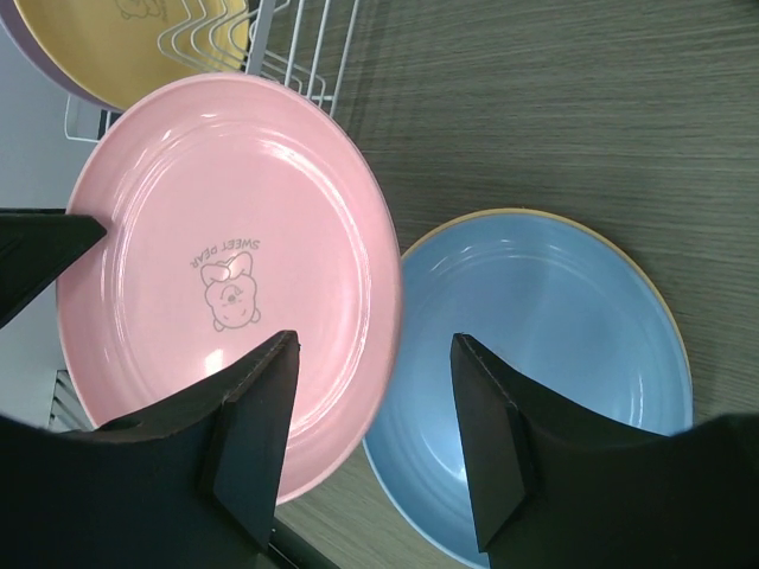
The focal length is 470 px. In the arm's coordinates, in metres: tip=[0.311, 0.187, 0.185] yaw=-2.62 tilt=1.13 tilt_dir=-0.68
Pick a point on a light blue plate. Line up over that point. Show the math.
Light blue plate: at (546, 357)
Where the gripper would land: (539, 341)
Offset right in the picture ≈ 0.003 m
Offset up in the picture ≈ -0.009 m
Picture right, in the arm's axes = (cos(yaw), sin(yaw)) = (cos(-2.62), sin(-2.62)) = (-0.867, -0.498)
Picture up, in the arm's axes = (-sin(yaw), cos(yaw)) = (0.498, -0.867)
Move = offset right × picture right + offset up × picture up = 0.003 × (-0.867, -0.498) + (-0.009) × (0.498, -0.867) = (-0.007, 0.006) m
Goal = tip + move = (0.311, 0.187) + (-0.007, 0.006) = (0.304, 0.193) m
Length of the move = √((-0.007)² + 0.006²) = 0.009 m
Already lined up (within 0.02 m)? 0.009 < 0.02, so yes
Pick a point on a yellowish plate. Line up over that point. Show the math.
Yellowish plate: at (120, 36)
Where the gripper would land: (539, 341)
Offset right in the picture ≈ -0.314 m
Offset up in the picture ≈ 0.265 m
Picture right, in the arm's axes = (cos(yaw), sin(yaw)) = (cos(-2.62), sin(-2.62)) = (-0.867, -0.498)
Picture up, in the arm's axes = (-sin(yaw), cos(yaw)) = (0.498, -0.867)
Move = offset right × picture right + offset up × picture up = -0.314 × (-0.867, -0.498) + 0.265 × (0.498, -0.867) = (0.404, -0.073) m
Goal = tip + move = (0.311, 0.187) + (0.404, -0.073) = (0.715, 0.114) m
Length of the move = √(0.404² + (-0.073)²) = 0.411 m
Already lined up (within 0.02 m)? 0.411 ≥ 0.02, so no
